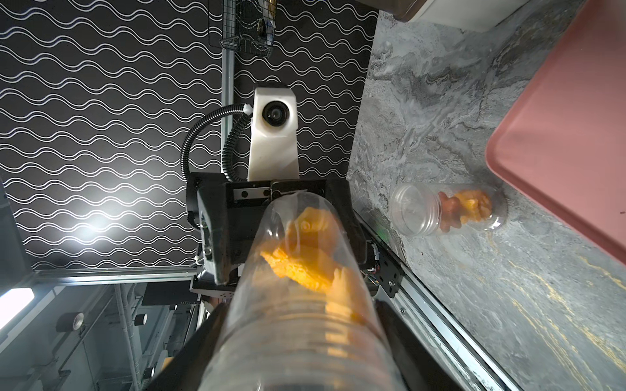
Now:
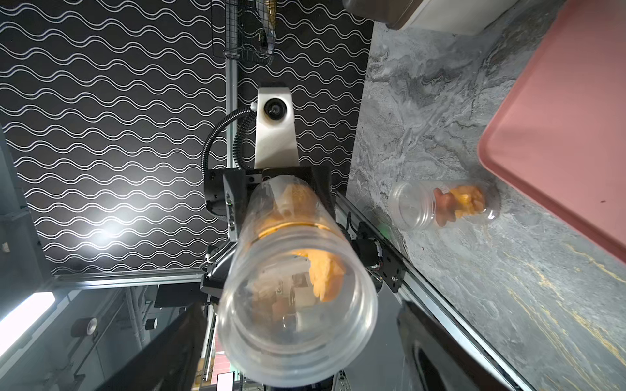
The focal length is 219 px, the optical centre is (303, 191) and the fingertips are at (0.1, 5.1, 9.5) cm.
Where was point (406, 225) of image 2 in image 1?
[408, 231]
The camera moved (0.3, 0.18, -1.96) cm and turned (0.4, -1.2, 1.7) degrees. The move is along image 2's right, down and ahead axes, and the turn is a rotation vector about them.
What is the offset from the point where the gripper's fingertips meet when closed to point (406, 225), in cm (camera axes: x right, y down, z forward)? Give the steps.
Match in image 1: (408, 231)
Lens distortion: small
With the camera's turn undone = (408, 231) rotated by (-0.4, 1.2, -1.7) degrees = (415, 230)
Shift in x = 415 - 406 = 9 px, too small to triangulate
Estimated depth ≈ 29.3 cm
Right of the camera ≈ 13.8 cm
Down from the camera ≈ 4.3 cm
Offset = (right, down, depth) - fingertips = (13.8, 4.3, 29.3) - (0.1, 5.1, 9.5) = (13.7, -0.8, 19.8) cm
If I closed now, would that point be between the fingertips? no
